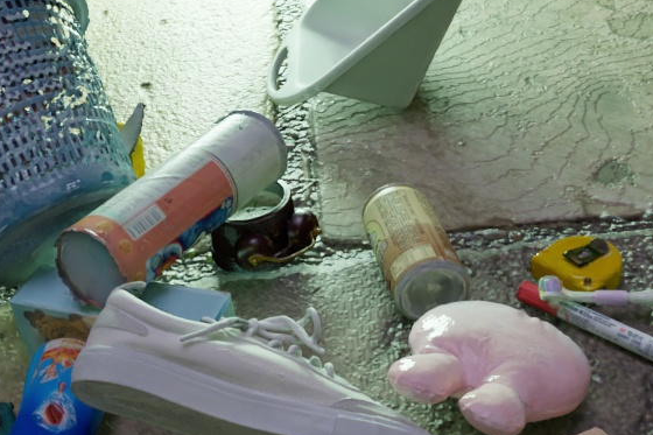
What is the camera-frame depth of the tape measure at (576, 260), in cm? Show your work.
Edges: (530, 260), (622, 265)
Actual span across the line of sight ≈ 7.0 cm
Span in the image = √((622 - 530)² + (265 - 260)²) = 92 px
Focal length ≈ 1070 px
Distance from the camera = focal length · actual span / span in the image = 1070 · 7.0 / 92 = 81.4 cm
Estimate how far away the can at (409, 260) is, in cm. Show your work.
Edges: (385, 185), (436, 306)
Actual span across the line of sight ≈ 10.4 cm
Span in the image = √((436 - 385)² + (306 - 185)²) = 131 px
Distance from the camera = focal length · actual span / span in the image = 1070 · 10.4 / 131 = 84.9 cm
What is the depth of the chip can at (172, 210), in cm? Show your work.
Edges: (65, 285), (280, 133)
Actual span across the line of sight ≈ 20.3 cm
Span in the image = √((280 - 65)² + (285 - 133)²) = 263 px
Distance from the camera = focal length · actual span / span in the image = 1070 · 20.3 / 263 = 82.6 cm
